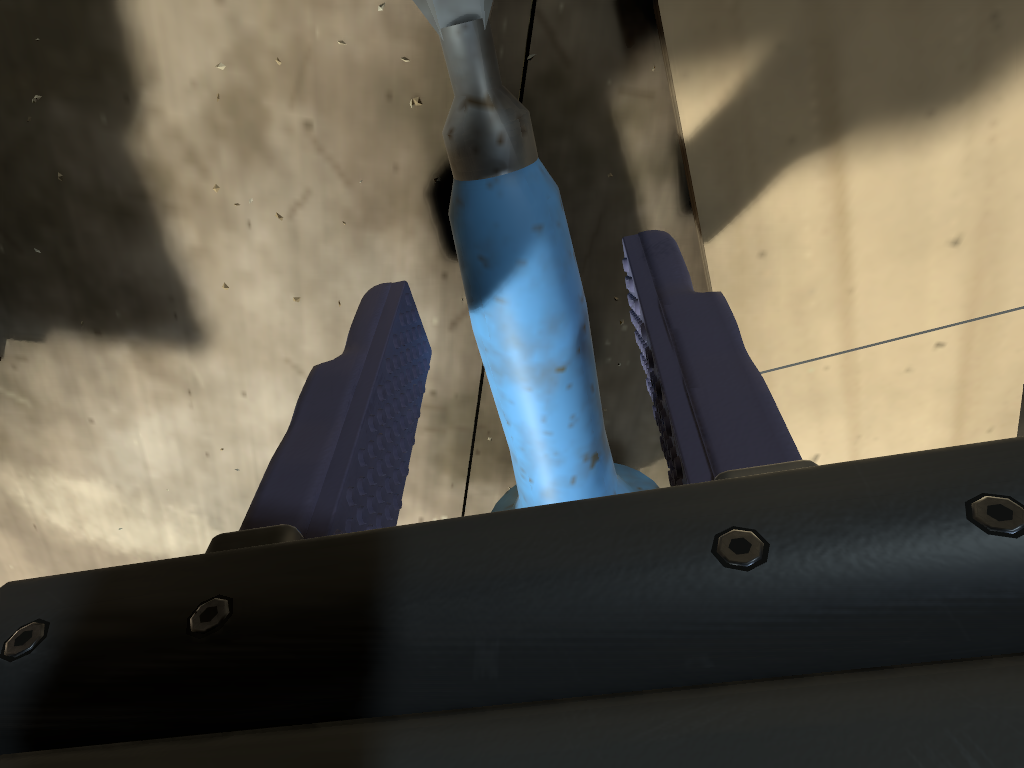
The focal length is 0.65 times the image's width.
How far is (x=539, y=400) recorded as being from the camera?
153 mm

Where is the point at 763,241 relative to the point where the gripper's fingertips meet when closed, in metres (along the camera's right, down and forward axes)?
(0.056, -0.013, 0.004)

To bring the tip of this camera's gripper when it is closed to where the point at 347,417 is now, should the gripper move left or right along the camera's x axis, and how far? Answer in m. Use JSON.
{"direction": "left", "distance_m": 0.029}

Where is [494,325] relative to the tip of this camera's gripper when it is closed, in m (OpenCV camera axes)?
(-0.006, 0.007, -0.006)

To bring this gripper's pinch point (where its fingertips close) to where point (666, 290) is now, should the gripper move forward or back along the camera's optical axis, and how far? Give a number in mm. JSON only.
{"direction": "back", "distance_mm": 32}

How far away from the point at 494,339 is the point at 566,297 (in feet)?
0.06

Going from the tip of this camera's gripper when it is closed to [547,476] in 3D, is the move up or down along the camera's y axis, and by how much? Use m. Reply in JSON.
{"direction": "down", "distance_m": 0.042}

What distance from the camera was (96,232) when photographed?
0.17m

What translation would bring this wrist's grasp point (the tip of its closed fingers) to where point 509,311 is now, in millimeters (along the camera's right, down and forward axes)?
(-3, 4, -9)

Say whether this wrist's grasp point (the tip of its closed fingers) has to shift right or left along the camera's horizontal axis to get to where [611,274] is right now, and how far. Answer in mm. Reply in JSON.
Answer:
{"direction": "right", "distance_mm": 23}

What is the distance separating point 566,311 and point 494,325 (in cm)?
1.6

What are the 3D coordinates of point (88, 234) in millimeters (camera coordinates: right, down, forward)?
(-105, -37, 167)

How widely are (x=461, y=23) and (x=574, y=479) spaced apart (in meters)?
0.10

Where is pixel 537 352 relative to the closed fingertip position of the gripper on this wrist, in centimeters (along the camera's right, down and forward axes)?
(0.3, 1.3, -0.5)

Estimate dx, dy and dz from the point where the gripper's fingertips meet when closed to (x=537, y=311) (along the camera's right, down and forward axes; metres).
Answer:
(0.003, 0.004, -0.009)

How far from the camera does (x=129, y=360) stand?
18.9cm

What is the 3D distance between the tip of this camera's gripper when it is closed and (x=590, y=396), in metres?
0.03

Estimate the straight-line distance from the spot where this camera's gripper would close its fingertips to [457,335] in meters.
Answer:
0.04

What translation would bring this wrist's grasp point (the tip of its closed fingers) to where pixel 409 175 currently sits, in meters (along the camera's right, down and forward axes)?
(-0.026, -0.029, 0.005)

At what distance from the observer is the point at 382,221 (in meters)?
0.16
